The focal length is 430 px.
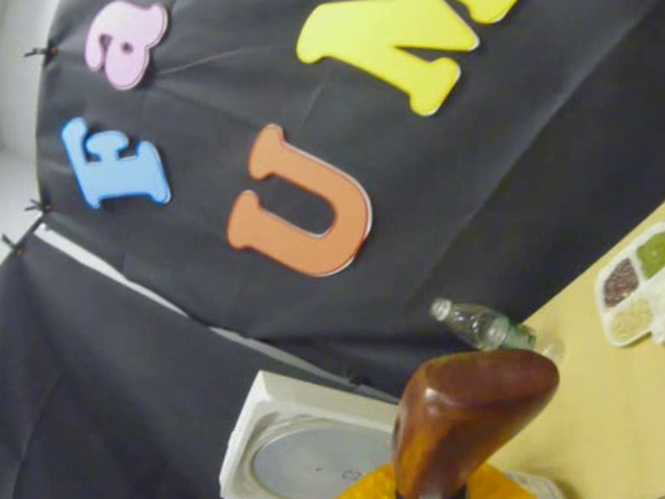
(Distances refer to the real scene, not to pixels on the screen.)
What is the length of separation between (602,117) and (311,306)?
28.08 inches

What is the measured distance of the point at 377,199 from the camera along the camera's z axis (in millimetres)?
757

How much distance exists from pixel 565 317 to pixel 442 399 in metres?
0.64

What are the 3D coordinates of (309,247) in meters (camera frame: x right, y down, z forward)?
(-0.048, -0.005, 0.856)

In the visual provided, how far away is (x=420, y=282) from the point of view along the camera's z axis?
2.659 feet

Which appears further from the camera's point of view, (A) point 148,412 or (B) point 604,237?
(A) point 148,412

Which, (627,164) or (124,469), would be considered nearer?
(627,164)

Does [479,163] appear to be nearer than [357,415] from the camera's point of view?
No

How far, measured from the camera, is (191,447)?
1031mm

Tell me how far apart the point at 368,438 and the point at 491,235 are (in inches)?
19.33

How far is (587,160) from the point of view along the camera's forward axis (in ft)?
1.84

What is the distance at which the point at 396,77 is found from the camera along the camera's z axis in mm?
629

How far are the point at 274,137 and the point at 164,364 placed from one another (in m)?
0.68

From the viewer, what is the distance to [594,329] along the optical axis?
0.51 metres

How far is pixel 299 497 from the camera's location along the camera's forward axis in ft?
1.33

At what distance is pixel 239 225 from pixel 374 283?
320mm

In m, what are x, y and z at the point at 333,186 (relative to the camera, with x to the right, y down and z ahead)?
(-0.002, -0.134, 0.776)

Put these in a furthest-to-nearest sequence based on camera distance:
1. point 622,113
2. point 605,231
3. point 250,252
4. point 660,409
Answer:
point 250,252 → point 605,231 → point 622,113 → point 660,409

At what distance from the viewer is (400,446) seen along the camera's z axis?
9.1cm

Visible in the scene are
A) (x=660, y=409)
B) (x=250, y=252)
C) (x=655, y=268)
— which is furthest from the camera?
(x=250, y=252)

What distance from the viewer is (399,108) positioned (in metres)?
0.66

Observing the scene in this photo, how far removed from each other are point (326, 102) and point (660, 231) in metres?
0.59

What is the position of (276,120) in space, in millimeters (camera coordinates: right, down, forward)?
(-114, -273, 745)
